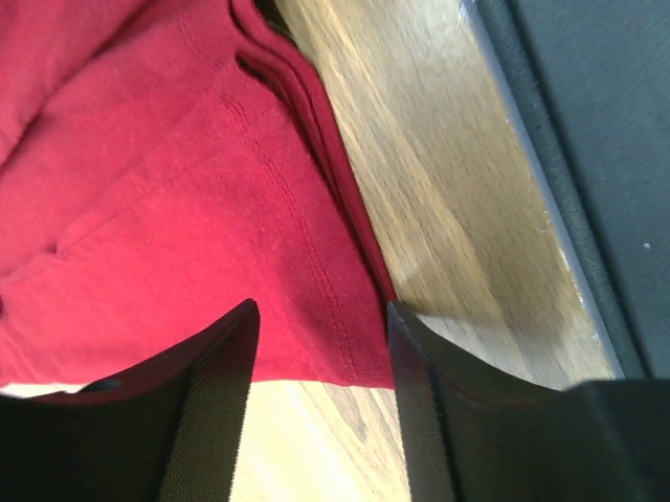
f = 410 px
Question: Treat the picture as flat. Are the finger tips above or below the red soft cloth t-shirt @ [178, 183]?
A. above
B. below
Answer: B.

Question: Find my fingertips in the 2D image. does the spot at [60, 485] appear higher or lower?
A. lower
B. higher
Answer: A.

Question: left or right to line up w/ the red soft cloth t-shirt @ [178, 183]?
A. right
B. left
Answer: B.

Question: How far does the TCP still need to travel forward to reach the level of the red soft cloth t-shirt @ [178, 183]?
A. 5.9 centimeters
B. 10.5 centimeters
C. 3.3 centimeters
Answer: A.

